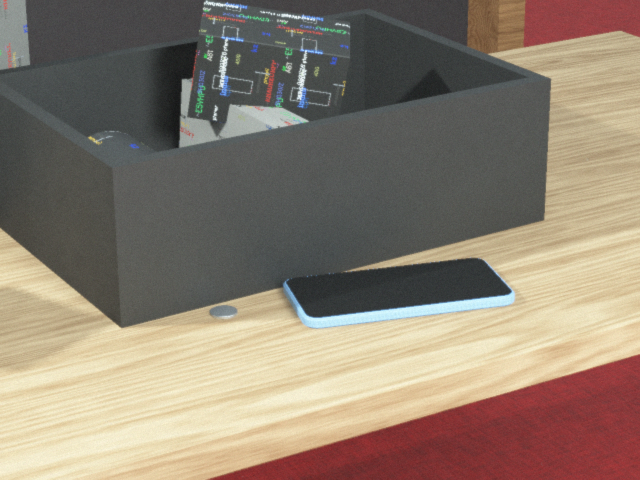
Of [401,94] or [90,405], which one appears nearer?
[90,405]

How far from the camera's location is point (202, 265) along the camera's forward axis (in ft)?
3.936

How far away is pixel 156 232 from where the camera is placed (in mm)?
1170

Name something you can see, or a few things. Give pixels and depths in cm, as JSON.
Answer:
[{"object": "box", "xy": [268, 62], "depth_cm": 132.8}]

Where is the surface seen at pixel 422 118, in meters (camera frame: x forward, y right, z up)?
(1.264, 0.077, 0.091)

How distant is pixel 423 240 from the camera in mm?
1303

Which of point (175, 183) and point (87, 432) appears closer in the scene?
point (87, 432)

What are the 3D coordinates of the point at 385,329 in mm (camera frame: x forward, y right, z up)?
(1176, 46, -63)

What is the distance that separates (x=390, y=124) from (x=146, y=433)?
33.4 cm

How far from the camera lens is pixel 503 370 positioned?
114.0 cm

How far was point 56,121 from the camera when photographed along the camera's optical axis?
122.8 cm

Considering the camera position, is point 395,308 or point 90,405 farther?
point 395,308

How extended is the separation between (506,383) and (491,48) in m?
1.533

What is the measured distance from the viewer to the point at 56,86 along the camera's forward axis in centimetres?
136.8

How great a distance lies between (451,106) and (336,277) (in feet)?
0.525

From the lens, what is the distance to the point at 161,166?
1.155 m

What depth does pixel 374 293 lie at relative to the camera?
1213mm
